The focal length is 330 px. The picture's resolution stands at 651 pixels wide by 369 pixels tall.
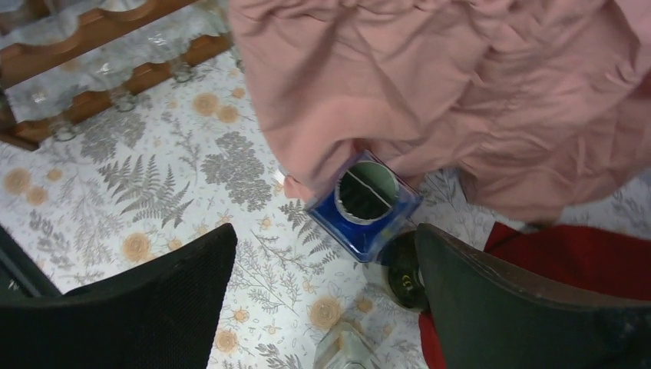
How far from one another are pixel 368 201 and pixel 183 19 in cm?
46.6

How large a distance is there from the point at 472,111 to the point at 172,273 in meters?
0.260

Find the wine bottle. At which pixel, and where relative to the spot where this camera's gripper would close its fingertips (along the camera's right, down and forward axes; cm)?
(403,278), offset (6.6, 6.0, 14.0)

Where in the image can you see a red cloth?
(576, 254)

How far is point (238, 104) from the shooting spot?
0.525 metres

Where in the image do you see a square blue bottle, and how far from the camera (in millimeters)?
[365, 201], 191 millimeters

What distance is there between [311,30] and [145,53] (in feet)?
1.422

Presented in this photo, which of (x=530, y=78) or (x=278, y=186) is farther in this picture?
(x=278, y=186)

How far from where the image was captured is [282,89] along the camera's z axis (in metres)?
0.206

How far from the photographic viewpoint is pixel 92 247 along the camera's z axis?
18.89 inches

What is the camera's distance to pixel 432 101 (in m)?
0.219

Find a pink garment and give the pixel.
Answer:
[460,100]

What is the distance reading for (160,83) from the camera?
20.90 inches

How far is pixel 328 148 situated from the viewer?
0.856 feet

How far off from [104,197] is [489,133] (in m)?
0.525

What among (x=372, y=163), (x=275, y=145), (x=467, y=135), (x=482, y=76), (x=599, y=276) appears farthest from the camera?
(x=599, y=276)

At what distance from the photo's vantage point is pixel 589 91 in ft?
0.757

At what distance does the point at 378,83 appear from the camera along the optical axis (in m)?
0.209

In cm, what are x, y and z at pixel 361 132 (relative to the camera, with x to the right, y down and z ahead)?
(2.4, -4.0, 24.2)

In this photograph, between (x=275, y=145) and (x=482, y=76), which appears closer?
(x=482, y=76)

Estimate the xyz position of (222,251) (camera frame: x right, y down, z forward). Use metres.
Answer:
(-0.042, 0.025, 0.129)
